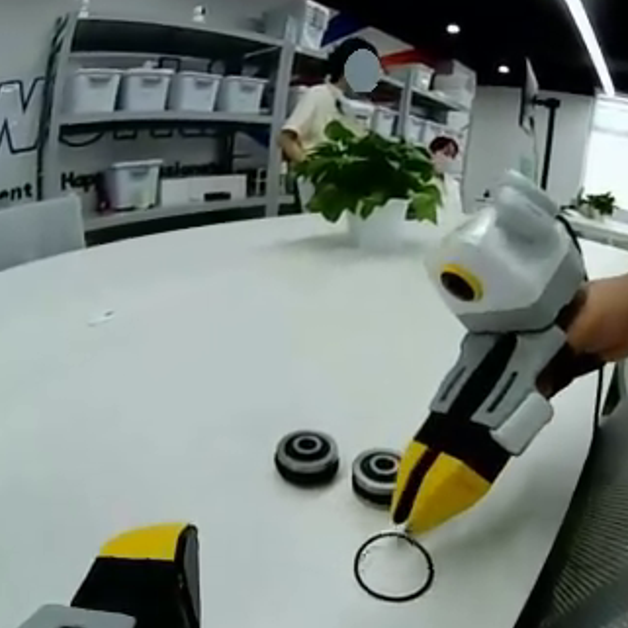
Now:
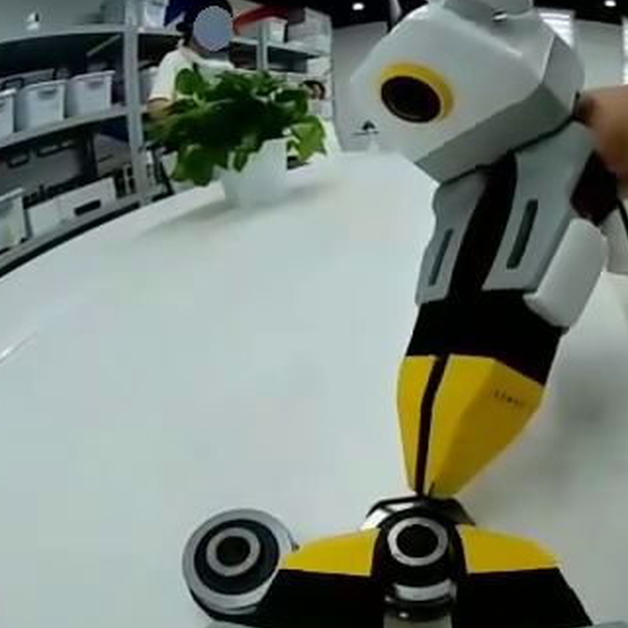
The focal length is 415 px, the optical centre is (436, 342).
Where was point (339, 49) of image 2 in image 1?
[478, 107]
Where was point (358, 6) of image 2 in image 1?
[504, 69]
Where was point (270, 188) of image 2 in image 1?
[388, 237]
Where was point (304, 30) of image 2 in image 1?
[449, 82]
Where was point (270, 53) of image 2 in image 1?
[414, 98]
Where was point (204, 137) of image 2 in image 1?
[340, 182]
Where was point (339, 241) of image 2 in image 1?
[426, 301]
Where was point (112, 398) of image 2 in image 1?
[242, 360]
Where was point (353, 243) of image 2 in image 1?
[435, 306]
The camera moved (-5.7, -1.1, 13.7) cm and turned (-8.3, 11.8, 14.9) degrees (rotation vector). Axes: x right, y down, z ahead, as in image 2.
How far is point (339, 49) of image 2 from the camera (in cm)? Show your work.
Same point in image 1: (478, 107)
Lens distortion: too large to triangulate
Estimated depth ≈ 458.8 cm
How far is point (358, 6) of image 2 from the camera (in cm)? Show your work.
Same point in image 1: (504, 69)
Lens distortion: too large to triangulate
Estimated depth ≈ 409.9 cm
